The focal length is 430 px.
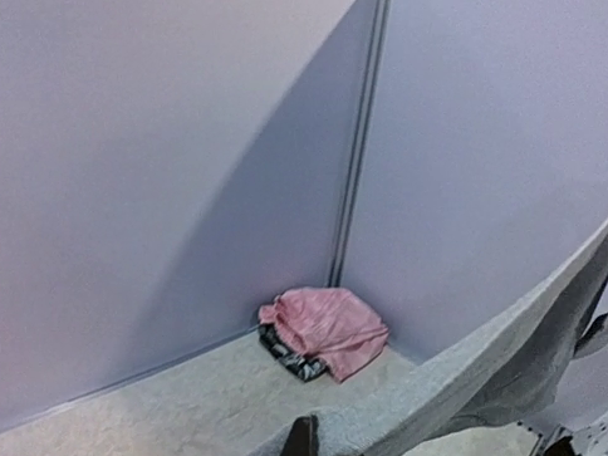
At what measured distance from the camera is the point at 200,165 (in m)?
0.782

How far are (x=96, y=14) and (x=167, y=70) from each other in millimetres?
160

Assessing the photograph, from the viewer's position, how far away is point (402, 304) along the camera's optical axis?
42.81 inches

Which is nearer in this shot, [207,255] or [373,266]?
[207,255]

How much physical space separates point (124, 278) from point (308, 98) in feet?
1.750

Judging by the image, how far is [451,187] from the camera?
91.8 cm

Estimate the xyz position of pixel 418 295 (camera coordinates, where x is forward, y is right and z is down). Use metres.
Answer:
(1.041, 0.288, 0.172)

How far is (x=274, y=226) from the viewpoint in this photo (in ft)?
3.261

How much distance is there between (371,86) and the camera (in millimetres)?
1005

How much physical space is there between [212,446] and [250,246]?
17.39 inches

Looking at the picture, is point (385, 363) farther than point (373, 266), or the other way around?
point (373, 266)

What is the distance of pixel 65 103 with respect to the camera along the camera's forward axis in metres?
0.557

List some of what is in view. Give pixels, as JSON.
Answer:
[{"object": "grey cloth", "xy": [513, 359]}]

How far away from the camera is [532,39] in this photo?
2.301 ft

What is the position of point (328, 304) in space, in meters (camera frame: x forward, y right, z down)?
(1.076, 0.062, 0.195)

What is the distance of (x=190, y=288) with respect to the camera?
883 mm

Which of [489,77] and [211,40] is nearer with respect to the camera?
[211,40]

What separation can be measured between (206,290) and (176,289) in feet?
0.262
